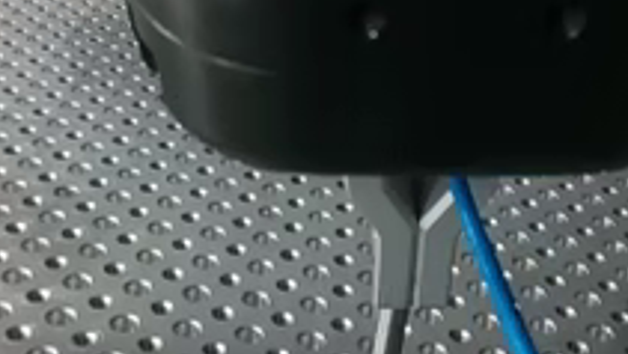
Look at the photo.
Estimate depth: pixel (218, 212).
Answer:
It's 36.0 cm away.
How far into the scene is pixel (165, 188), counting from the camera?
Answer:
Its depth is about 36.9 cm.
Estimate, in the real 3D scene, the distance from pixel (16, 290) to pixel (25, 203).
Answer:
About 5.9 cm.
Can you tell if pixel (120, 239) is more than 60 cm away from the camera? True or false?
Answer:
False.
